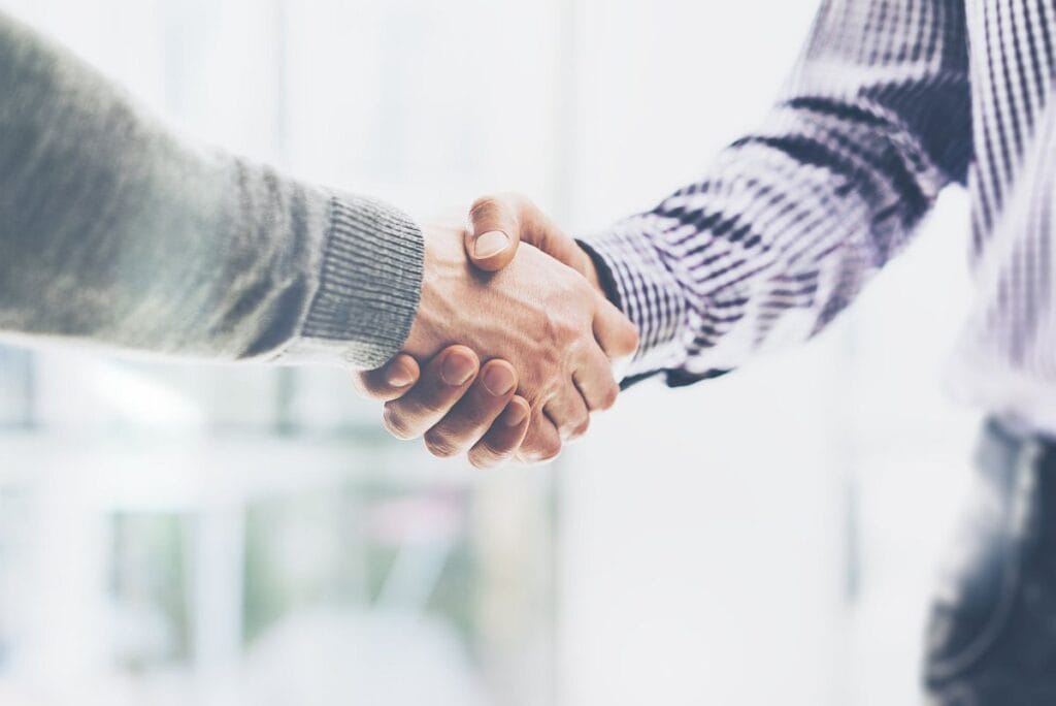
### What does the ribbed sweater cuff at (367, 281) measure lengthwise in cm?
7.6

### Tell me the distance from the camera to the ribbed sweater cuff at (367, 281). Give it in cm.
59.5

